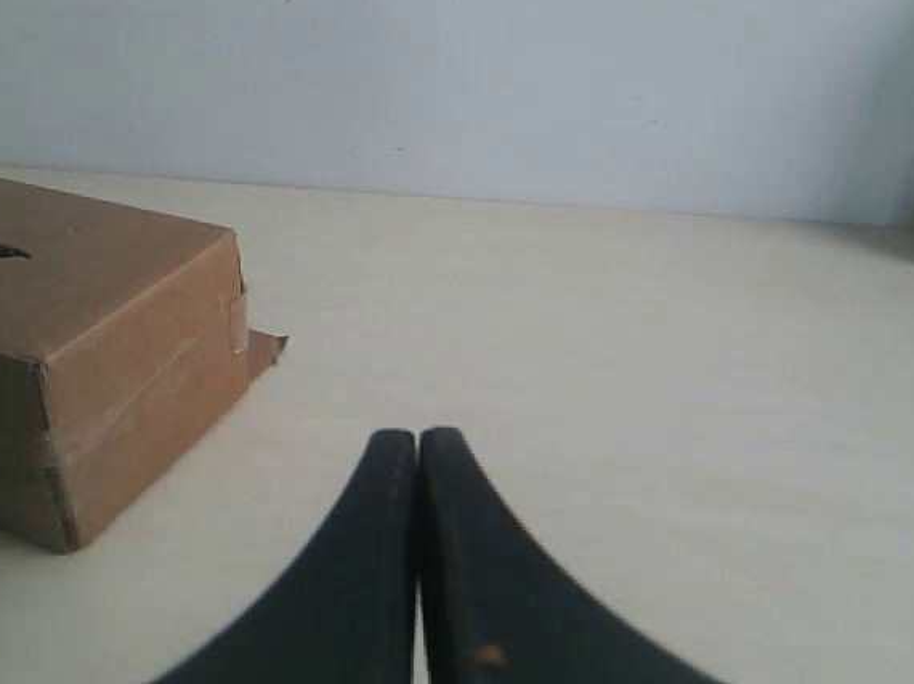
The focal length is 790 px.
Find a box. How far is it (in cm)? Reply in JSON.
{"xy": [77, 343], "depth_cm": 32.4}
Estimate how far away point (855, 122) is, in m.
0.615
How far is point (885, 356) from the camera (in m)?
0.504
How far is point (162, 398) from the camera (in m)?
0.385
